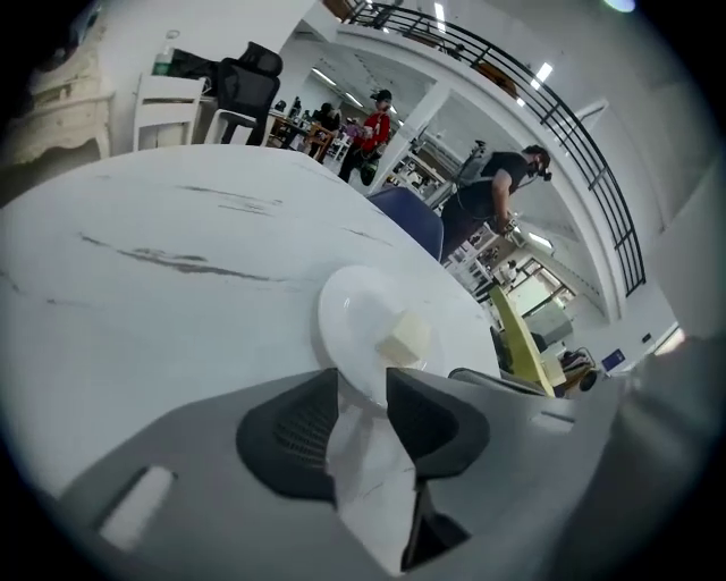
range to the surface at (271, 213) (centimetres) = 17.2
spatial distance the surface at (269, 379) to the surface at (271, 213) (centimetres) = 16.9
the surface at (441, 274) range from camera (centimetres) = 38.3
